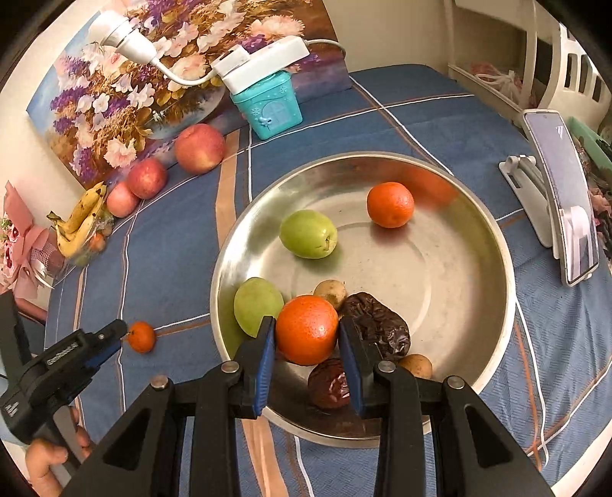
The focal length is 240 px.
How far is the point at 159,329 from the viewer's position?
0.735 ft

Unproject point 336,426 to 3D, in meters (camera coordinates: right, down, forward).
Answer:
(0.020, 0.106, 0.124)

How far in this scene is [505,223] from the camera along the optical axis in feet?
0.523

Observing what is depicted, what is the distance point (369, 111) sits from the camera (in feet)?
0.892

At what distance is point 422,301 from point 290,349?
11.1 cm

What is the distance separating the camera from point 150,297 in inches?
9.77

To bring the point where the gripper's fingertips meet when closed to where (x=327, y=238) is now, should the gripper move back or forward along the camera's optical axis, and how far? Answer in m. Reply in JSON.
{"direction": "forward", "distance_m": 0.050}

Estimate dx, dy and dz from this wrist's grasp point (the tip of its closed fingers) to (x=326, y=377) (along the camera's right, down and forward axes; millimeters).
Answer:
(12, 36, 5)

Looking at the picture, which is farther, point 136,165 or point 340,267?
point 136,165

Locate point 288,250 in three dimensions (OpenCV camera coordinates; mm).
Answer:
(-15, -11, 213)

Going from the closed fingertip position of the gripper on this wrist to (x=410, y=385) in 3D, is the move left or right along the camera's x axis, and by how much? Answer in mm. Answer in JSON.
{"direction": "right", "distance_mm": 34}

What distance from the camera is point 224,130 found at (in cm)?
34.6

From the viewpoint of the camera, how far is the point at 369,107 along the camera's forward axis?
27.6 cm

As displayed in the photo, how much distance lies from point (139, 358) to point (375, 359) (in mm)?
279

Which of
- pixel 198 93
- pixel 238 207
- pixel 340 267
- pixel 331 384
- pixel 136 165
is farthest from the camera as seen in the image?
pixel 136 165

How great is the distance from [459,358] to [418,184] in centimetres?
14.7

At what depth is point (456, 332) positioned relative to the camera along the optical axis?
0.142 m

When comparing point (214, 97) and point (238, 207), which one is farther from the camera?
point (214, 97)

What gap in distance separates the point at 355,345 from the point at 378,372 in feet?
0.064

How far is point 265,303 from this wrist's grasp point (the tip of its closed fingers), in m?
0.044

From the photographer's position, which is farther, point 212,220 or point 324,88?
point 324,88

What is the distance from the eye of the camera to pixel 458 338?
0.139 m

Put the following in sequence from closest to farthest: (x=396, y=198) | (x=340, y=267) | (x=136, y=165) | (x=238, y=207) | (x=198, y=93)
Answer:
(x=396, y=198) → (x=340, y=267) → (x=238, y=207) → (x=198, y=93) → (x=136, y=165)

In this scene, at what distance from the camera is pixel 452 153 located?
0.206 meters

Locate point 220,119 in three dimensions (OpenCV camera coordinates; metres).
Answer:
(-0.144, -0.245, 0.327)

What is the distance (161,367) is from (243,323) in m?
0.139

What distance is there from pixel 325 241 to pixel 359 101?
0.264 meters
